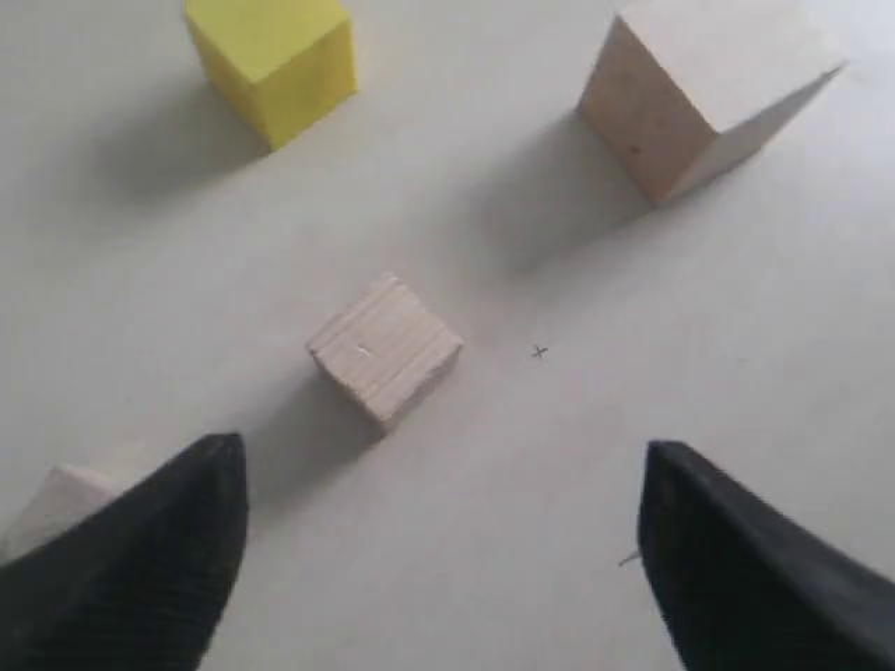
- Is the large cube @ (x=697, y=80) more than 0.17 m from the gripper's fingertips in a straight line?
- Yes
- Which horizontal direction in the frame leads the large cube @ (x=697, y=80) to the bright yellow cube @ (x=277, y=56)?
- Left
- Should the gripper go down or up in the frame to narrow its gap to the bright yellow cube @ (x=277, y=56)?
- Up
